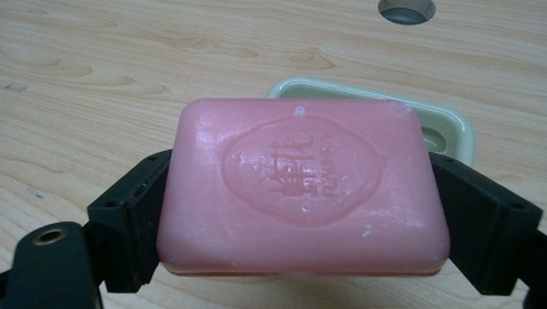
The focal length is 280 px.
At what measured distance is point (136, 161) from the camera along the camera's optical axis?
20.6cm

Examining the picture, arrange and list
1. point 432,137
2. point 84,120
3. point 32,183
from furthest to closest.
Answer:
point 84,120
point 32,183
point 432,137

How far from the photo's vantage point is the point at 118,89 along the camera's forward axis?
24.5 centimetres

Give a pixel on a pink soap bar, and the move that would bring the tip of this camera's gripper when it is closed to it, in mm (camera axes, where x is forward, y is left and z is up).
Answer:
[303,184], offset (-40, 1, -1)

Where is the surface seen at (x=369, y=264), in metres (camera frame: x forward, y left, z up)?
(0.067, -0.023, -0.027)

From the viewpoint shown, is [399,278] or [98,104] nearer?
[399,278]

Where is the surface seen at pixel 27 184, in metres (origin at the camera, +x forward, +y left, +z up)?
(0.207, 0.182, -0.023)

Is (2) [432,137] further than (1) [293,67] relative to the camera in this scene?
No

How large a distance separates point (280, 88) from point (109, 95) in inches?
6.24

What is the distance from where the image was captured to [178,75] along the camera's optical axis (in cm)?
24.5

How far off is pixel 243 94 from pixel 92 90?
0.454ft

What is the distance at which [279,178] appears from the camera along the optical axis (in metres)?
0.073

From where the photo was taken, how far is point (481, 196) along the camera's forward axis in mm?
68

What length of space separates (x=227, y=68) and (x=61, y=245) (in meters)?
0.207

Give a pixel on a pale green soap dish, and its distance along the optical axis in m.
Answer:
(445,126), 0.163 m

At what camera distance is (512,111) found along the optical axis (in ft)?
0.641

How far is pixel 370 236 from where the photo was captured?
0.220 feet

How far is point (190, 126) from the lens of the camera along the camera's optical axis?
8.2 centimetres

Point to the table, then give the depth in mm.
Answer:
[97, 77], 255 mm

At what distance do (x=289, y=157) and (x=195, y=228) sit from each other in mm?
30
